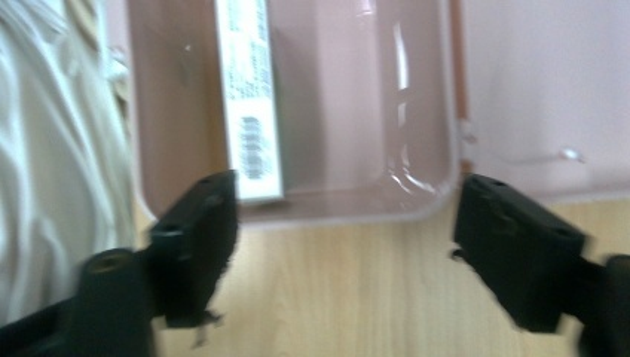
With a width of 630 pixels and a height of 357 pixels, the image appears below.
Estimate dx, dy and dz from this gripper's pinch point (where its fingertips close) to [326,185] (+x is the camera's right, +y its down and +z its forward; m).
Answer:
(0.001, 0.000, 0.170)

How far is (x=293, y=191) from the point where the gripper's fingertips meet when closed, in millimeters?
172

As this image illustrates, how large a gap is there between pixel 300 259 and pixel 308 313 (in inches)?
1.93

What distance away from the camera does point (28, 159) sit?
0.822ft

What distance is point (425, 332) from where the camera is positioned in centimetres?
28.9

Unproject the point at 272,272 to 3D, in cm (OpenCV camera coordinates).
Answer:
(-3.7, 8.4, 28.6)

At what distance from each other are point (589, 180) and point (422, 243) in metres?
0.157

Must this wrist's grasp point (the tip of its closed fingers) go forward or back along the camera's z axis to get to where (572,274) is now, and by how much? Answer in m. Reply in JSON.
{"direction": "back", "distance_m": 0.046}

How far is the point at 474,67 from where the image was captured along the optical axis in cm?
27.9

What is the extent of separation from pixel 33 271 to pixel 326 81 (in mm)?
287

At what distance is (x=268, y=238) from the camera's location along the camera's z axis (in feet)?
0.936

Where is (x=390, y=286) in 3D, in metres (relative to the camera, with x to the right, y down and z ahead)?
(0.067, 0.096, 0.287)

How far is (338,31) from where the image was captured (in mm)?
277

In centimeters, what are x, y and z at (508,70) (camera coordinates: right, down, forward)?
(16.9, -9.3, 27.8)

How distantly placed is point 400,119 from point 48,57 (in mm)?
303

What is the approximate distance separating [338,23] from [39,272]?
12.85 inches

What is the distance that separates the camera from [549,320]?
0.232 ft

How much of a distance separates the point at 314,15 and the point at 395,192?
0.550ft

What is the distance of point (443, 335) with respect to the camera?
0.290 meters

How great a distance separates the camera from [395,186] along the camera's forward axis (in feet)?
0.925

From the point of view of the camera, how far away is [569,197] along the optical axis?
284mm

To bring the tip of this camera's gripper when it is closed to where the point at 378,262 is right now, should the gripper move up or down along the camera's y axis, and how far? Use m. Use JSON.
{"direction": "down", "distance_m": 0.068}
